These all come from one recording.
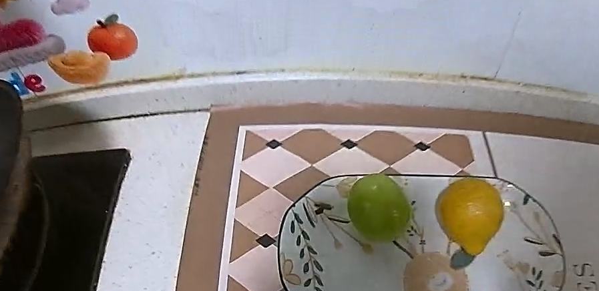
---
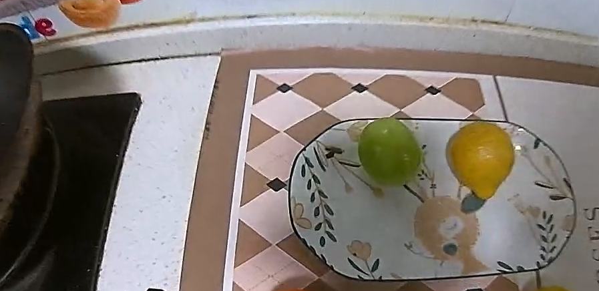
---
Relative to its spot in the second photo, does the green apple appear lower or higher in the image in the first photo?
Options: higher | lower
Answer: lower
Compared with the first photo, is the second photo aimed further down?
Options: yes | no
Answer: yes
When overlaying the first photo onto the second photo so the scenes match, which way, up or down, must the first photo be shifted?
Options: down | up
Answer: up
